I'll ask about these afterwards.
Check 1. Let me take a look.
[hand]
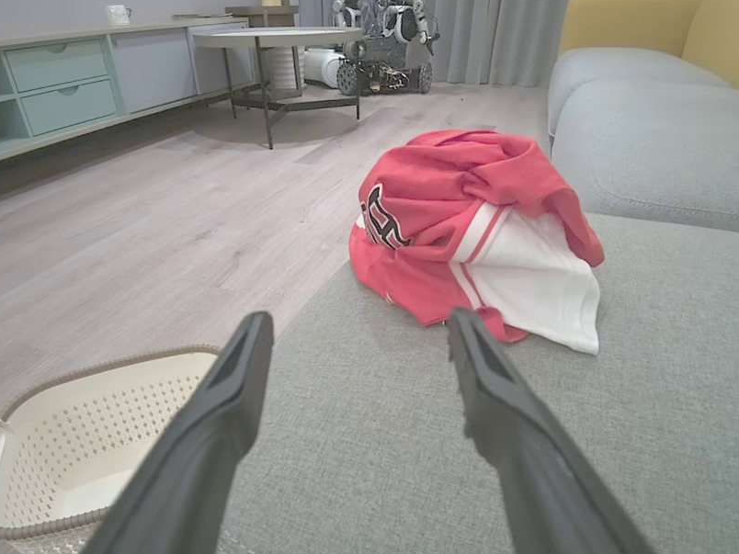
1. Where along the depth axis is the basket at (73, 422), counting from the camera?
around 2.0 feet
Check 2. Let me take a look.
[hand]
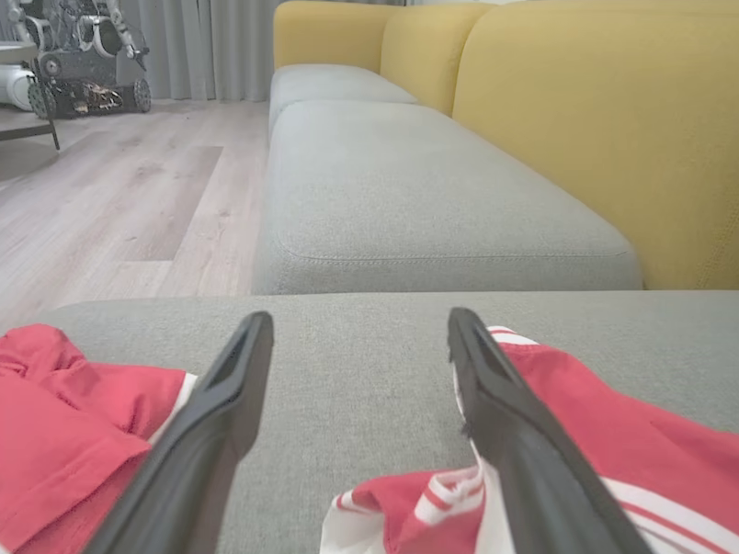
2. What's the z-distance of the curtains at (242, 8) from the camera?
around 10.5 feet
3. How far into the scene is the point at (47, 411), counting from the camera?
around 0.7 feet
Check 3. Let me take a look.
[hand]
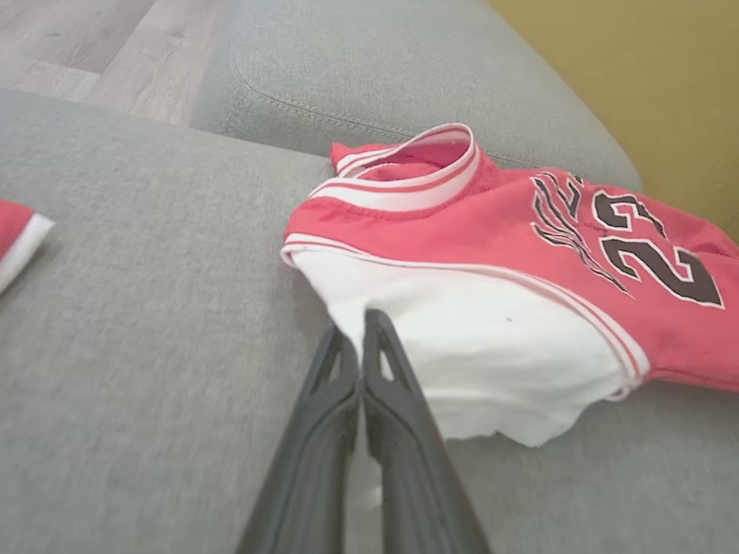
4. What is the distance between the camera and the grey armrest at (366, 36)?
around 1.8 feet
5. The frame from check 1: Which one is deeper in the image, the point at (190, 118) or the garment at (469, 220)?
the point at (190, 118)
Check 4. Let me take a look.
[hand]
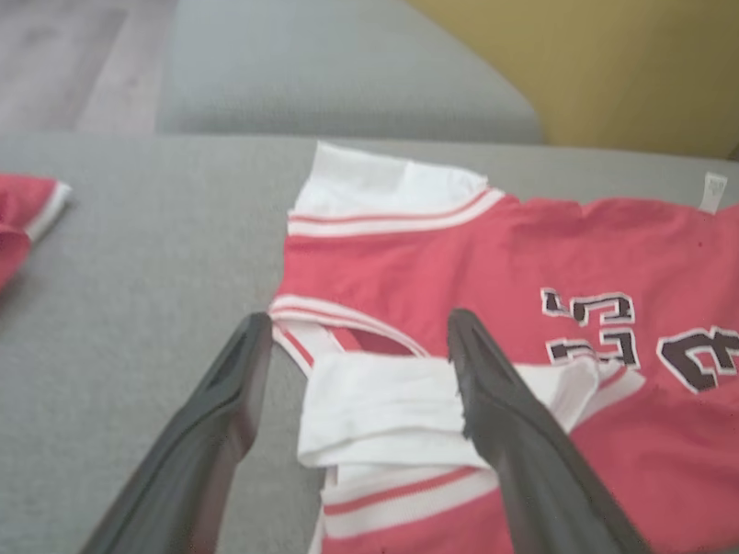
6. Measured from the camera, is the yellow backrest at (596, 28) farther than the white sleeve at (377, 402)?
yes
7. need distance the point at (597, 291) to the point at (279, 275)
around 0.7 feet
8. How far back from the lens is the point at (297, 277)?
around 0.8 feet
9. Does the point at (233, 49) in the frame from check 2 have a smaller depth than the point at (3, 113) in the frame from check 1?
no
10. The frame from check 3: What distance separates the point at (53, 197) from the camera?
around 0.7 feet
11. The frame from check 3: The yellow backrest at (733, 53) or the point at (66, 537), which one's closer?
the point at (66, 537)
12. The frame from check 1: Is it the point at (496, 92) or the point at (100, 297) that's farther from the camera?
the point at (496, 92)
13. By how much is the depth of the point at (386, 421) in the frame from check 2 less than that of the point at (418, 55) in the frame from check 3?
0.9 feet
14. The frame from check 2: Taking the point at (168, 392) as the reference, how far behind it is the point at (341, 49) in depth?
around 7.7 feet
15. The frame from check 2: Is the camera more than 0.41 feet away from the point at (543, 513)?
no
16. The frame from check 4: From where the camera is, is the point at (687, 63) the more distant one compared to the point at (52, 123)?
no
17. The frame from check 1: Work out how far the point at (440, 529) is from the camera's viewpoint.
around 0.7 feet
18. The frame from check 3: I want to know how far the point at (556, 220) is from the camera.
around 0.8 feet
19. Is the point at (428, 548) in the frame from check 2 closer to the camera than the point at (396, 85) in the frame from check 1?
yes
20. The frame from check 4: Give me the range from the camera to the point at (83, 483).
around 0.6 feet
